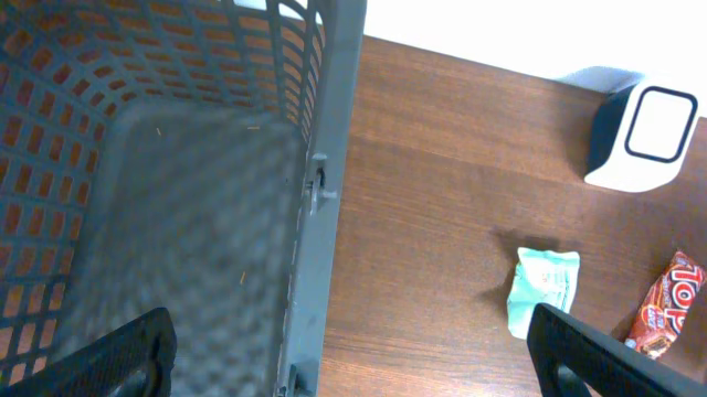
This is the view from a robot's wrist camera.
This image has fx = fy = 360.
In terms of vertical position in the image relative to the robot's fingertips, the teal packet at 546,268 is further up.
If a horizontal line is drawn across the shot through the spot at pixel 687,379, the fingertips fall above it.
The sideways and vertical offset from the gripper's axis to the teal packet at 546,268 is 9.3 in right and 7.7 in down.
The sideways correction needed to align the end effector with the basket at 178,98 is 8.5 in left.
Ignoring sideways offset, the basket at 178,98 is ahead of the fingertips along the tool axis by 14.7 in.
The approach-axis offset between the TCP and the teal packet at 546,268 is 11.2 in.
